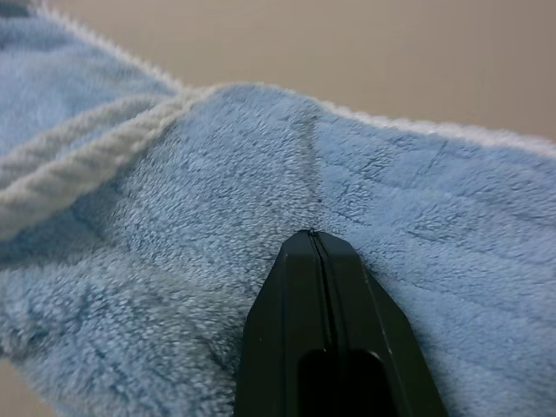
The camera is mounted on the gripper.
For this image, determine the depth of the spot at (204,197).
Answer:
Maybe 9.8 centimetres.
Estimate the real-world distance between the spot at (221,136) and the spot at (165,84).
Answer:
About 3.3 centimetres.
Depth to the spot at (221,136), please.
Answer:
Around 10.6 centimetres.
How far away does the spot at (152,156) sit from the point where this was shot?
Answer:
Roughly 10.1 centimetres.
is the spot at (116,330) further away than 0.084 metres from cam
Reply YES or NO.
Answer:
NO
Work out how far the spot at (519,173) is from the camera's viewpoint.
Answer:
Estimated at 8.8 centimetres.
